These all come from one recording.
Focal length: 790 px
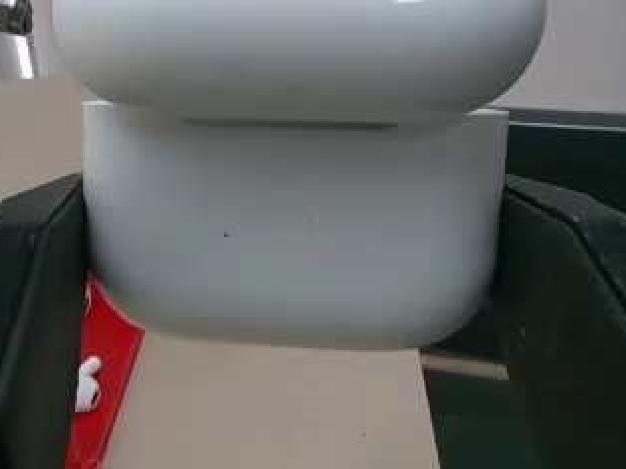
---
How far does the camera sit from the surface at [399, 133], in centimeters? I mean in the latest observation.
8.8 cm
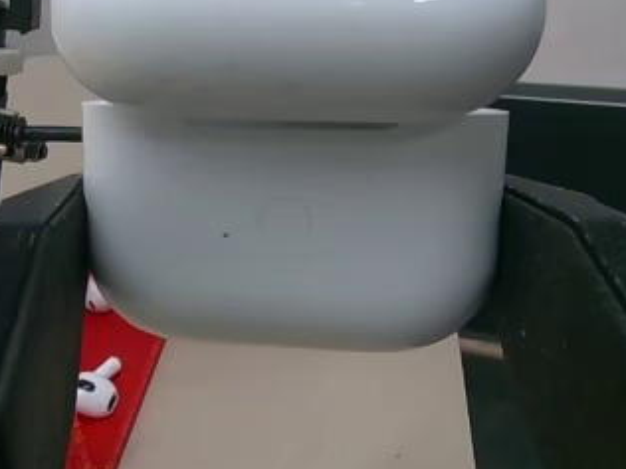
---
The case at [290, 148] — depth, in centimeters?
8.8 cm
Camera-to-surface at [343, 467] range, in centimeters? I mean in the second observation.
24.9 cm
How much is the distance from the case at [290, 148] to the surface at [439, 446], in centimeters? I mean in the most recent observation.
19.1 cm
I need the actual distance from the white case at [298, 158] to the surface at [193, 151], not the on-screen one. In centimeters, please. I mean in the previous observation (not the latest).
1.2 cm
